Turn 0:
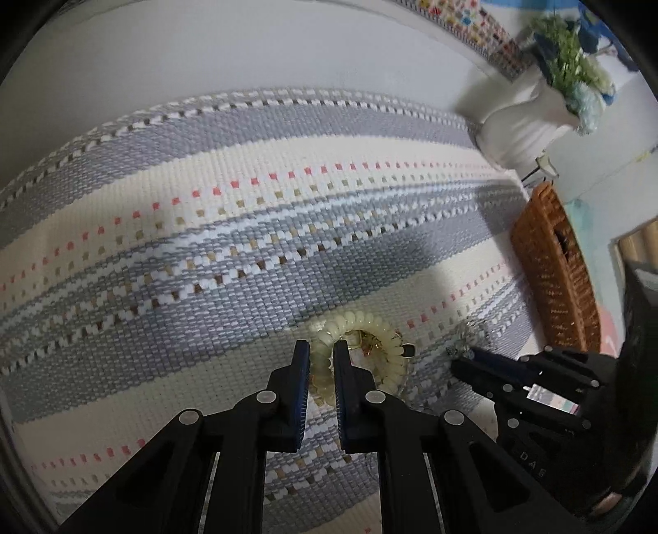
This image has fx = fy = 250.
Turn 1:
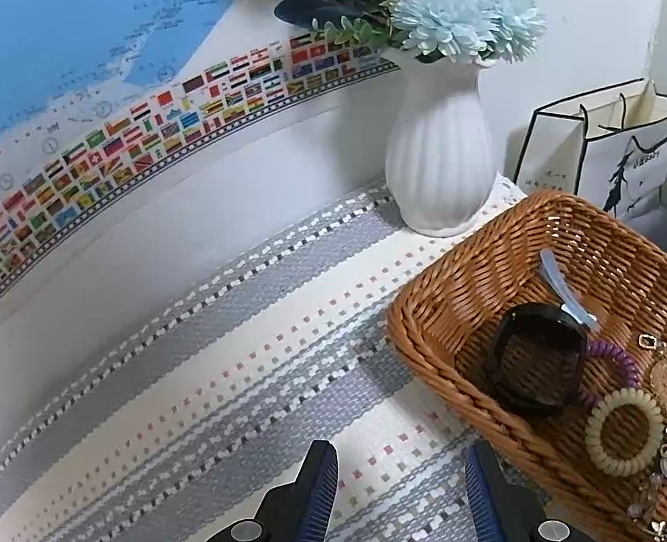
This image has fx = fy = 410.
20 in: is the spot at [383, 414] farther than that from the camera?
No.
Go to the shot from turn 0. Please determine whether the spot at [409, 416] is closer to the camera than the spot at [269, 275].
Yes.
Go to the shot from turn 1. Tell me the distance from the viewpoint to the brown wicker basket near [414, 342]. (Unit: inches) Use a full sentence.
The brown wicker basket near [414, 342] appears at a camera distance of 8.7 in.
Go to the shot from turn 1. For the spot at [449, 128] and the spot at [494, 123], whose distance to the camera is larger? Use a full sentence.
In terms of distance to the camera, between the spot at [449, 128] and the spot at [494, 123] the larger belongs to the spot at [494, 123].
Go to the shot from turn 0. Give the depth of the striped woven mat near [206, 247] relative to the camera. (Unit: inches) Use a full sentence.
The distance between the camera and the striped woven mat near [206, 247] comes out to 5.1 in.
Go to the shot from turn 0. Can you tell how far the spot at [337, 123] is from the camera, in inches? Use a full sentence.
The distance between the lens and the spot at [337, 123] is 7.2 in.
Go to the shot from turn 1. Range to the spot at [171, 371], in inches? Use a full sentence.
Relative to the camera, the spot at [171, 371] sits at a depth of 12.4 in.
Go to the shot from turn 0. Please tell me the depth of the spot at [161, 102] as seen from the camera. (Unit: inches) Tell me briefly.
The depth at the spot at [161, 102] is 5.0 in.
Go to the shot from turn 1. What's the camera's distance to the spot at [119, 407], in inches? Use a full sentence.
By my estimate, the spot at [119, 407] is 11.8 in from the camera.
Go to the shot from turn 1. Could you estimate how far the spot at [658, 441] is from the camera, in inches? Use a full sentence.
Seen from the camera, the spot at [658, 441] lies at a depth of 6.8 in.
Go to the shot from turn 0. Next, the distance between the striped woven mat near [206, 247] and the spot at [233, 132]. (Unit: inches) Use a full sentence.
The straight-line distance between the striped woven mat near [206, 247] and the spot at [233, 132] is 3.4 in.
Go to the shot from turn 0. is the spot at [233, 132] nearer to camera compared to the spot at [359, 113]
Yes.
